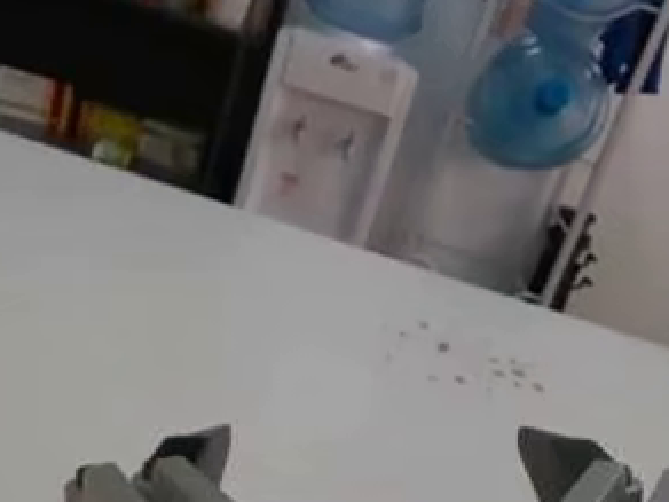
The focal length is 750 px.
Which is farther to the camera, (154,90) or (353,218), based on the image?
(154,90)

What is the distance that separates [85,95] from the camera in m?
1.924

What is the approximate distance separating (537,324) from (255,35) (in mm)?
1215

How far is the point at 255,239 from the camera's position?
607 millimetres

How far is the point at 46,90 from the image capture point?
1.858 metres

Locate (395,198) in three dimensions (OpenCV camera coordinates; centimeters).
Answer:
(16.1, -13.9, 199.7)

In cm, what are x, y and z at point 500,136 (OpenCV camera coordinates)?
(33.8, -23.3, 152.9)

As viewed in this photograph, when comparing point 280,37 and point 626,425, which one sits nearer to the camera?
point 626,425

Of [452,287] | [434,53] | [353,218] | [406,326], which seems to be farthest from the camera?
[434,53]

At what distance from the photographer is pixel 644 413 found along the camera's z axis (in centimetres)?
51.9

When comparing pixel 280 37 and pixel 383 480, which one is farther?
pixel 280 37

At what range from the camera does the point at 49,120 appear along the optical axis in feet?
6.145

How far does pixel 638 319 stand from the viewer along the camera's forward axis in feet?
6.753

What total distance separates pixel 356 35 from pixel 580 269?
0.801m

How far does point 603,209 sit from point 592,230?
6.1cm

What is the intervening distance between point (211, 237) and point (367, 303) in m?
0.133

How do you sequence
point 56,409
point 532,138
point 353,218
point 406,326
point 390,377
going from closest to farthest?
point 56,409, point 390,377, point 406,326, point 532,138, point 353,218

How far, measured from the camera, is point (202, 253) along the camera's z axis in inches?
21.69

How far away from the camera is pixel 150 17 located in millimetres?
1849

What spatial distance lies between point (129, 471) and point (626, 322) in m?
1.970

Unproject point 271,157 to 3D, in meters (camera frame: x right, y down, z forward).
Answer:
(-0.134, -0.199, 1.601)

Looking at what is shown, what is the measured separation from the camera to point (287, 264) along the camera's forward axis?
575 millimetres

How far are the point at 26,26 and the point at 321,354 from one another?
68.31 inches
